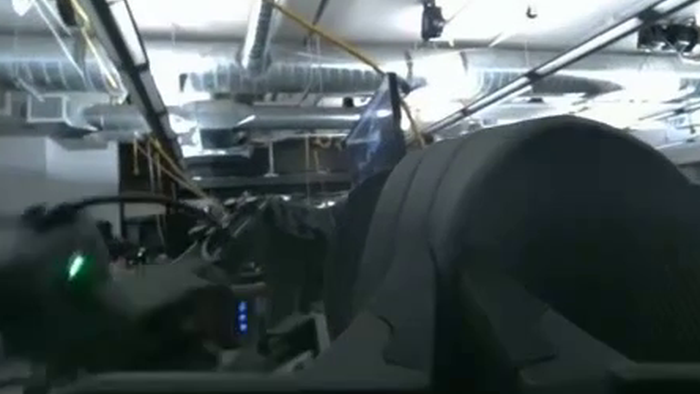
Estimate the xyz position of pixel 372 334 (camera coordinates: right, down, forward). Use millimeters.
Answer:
(3, 18, 67)

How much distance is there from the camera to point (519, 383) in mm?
61

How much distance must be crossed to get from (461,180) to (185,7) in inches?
157.30

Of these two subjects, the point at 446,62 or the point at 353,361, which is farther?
the point at 446,62

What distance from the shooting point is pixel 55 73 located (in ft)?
13.56

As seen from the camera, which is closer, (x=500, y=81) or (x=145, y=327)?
(x=145, y=327)

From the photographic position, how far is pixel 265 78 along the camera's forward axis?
14.248ft

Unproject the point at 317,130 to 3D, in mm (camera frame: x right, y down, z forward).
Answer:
(-314, -688, 5221)

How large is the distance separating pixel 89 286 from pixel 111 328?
0.098 ft

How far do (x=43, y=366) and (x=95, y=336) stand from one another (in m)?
0.03

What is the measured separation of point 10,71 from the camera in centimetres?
407.6

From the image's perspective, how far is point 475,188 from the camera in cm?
10.0

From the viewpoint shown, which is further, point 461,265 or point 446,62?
point 446,62

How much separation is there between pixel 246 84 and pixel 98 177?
188.9cm

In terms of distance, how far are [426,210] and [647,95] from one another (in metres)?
5.34

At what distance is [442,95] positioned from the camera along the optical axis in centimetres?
477.4

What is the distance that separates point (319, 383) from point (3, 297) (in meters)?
0.31

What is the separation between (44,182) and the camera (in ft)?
16.53

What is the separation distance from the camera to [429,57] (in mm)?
4551

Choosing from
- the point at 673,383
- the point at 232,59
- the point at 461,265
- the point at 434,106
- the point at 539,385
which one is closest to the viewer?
the point at 673,383

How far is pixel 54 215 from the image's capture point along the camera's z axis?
0.32 meters

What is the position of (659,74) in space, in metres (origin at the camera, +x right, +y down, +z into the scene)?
(2.837, -1.116, 4.357)

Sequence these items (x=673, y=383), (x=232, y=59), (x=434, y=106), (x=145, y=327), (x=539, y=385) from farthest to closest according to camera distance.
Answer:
1. (x=434, y=106)
2. (x=232, y=59)
3. (x=145, y=327)
4. (x=539, y=385)
5. (x=673, y=383)
